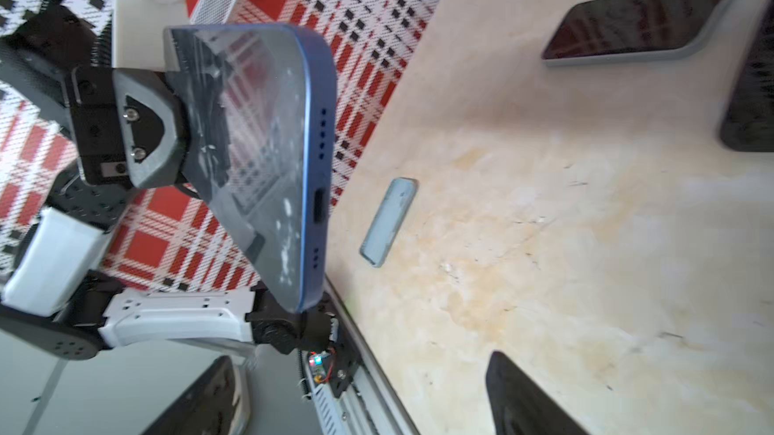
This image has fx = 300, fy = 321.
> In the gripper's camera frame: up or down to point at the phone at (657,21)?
up
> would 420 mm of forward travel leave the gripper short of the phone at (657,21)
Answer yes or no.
no
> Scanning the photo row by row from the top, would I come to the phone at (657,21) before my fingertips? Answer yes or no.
yes
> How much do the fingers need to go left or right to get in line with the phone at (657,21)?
right: 281 mm
